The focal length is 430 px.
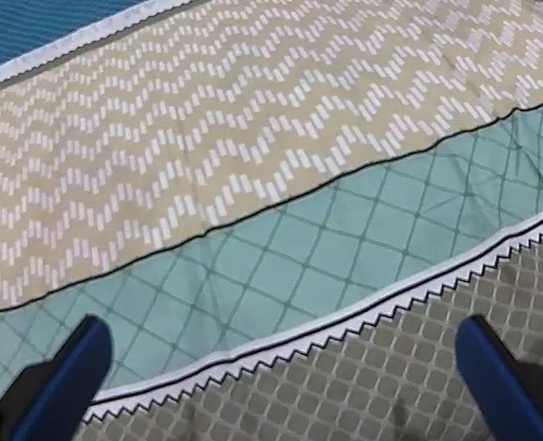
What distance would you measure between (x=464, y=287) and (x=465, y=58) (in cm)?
19.8

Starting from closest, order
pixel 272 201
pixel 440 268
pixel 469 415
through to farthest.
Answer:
pixel 469 415 < pixel 440 268 < pixel 272 201

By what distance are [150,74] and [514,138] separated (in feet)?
1.013

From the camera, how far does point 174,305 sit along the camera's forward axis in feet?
0.808

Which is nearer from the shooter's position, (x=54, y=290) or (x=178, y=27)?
(x=54, y=290)

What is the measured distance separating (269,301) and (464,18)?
1.017 feet

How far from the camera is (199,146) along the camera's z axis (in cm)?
30.5

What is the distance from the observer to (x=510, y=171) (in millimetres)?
247

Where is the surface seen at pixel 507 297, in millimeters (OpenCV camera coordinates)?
(131, 43, 209)

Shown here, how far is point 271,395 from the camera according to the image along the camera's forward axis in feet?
0.684

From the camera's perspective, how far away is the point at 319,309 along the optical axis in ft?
0.758

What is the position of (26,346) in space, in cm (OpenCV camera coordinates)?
(-16.5, 8.6, 24.5)

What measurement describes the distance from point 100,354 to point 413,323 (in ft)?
0.538

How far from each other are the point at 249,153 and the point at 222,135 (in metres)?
0.028

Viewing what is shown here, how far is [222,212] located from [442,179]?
0.142 meters

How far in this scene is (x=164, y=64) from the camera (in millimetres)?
366

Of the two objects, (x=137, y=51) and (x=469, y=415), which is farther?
(x=137, y=51)

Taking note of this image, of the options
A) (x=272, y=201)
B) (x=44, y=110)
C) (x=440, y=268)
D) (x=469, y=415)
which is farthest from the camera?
(x=44, y=110)

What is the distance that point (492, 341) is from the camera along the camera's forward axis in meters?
0.093

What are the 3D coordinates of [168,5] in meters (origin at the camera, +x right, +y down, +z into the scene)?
(-0.116, -0.239, 0.423)

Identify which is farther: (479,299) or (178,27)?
(178,27)

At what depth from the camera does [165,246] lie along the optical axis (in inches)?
10.55

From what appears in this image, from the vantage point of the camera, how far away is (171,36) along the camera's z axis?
0.388m
